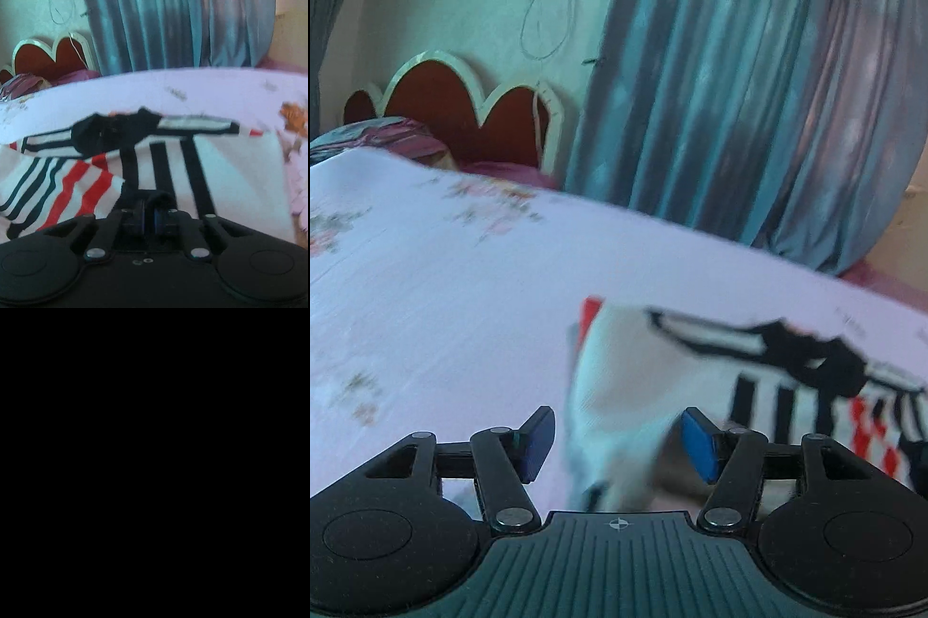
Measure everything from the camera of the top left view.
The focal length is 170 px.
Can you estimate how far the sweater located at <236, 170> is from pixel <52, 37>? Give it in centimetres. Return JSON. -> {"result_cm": 179.8}
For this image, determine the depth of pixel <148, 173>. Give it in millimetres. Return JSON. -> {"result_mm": 195}
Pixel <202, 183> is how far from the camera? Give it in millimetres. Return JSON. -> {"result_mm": 175}
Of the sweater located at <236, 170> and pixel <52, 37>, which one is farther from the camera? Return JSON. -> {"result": "pixel <52, 37>"}
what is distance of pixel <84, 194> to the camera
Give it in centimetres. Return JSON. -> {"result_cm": 18.1}
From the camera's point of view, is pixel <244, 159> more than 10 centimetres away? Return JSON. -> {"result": true}
